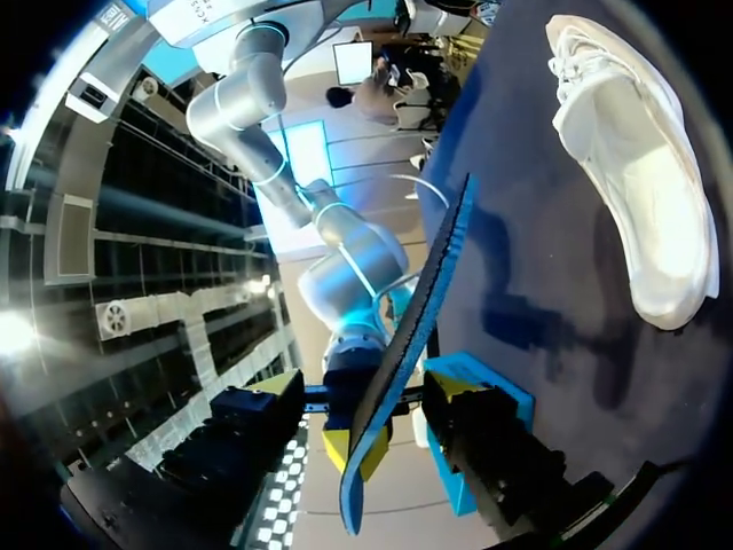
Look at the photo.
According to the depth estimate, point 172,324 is 3.28 m from the camera.
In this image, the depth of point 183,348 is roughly 3.42 m.
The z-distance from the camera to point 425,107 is 1.60 m.
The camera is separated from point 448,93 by 1.60 m.
